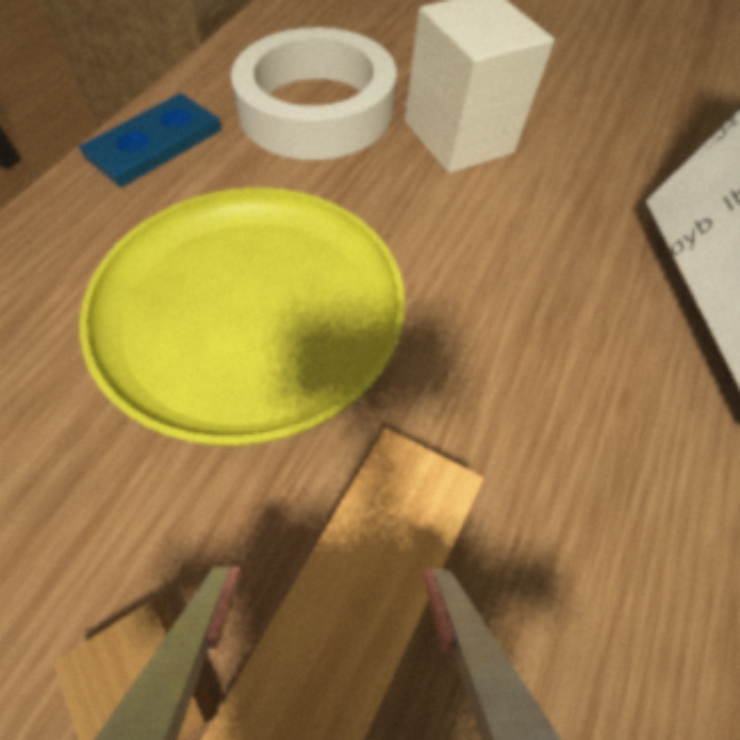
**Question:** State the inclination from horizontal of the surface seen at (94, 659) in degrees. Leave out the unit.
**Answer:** 0

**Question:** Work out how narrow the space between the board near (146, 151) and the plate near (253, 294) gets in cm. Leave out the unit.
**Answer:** 5.3

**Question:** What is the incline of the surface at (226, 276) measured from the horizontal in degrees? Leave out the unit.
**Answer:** 0

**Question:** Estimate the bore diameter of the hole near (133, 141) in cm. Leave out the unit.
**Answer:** 2.0

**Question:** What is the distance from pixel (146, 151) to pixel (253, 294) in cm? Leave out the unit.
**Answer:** 13.0

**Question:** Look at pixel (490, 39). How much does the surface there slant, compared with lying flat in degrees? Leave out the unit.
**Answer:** 0

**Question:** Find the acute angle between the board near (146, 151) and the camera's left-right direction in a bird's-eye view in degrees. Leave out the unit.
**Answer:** 48

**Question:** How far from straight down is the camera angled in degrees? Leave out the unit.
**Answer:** 32

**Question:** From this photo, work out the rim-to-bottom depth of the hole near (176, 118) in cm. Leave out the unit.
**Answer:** 0.7

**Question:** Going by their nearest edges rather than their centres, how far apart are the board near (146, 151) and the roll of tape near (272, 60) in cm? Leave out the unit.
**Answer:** 1.3

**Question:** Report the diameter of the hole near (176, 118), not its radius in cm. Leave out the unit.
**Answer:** 2.0

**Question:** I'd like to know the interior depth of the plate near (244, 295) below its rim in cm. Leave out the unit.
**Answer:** 1.2

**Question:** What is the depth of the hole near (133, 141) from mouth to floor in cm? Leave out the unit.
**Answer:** 0.6

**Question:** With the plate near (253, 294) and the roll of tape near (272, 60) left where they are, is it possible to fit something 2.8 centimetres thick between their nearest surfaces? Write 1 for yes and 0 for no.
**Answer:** 1

